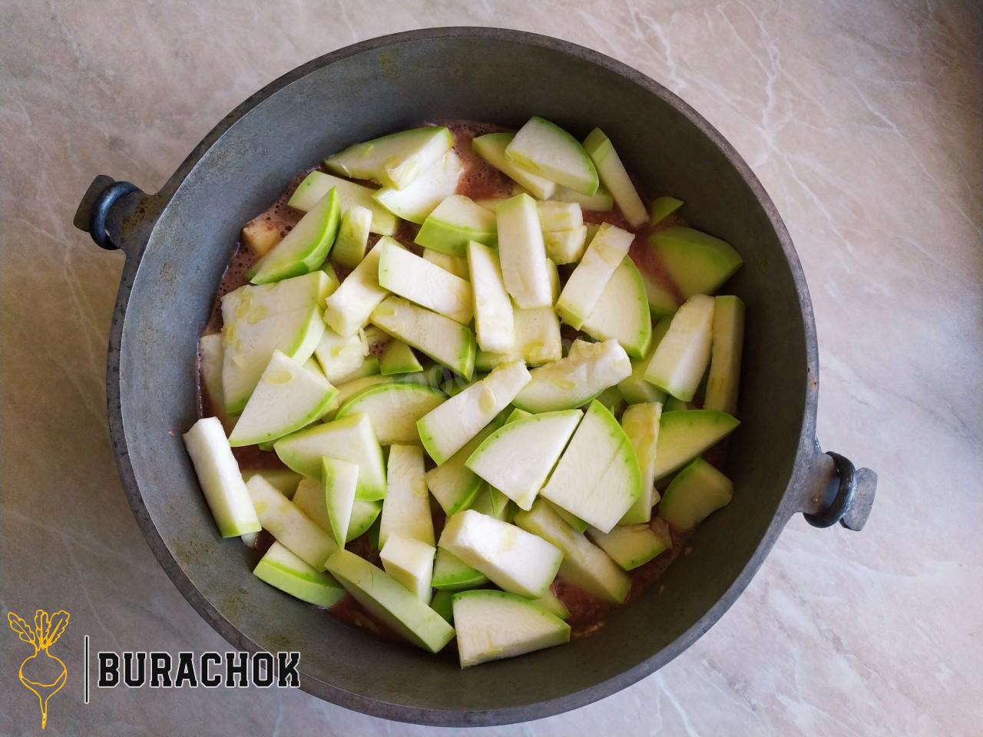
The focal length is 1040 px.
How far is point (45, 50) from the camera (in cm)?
51.9
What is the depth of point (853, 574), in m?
0.500
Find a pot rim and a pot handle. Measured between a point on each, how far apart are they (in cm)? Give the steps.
Pot rim: pixel (465, 715), depth ≈ 38.8 cm
Pot handle: pixel (839, 492), depth ≈ 40.6 cm
Offset in the image plane ≈ 16.7 cm
Depth offset = 40.6 − 38.8 = 1.8 cm
Distance = √(offset in the image plane² + depth offset²) = √(16.7² + 1.8²) = 16.8 cm
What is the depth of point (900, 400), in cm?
50.9
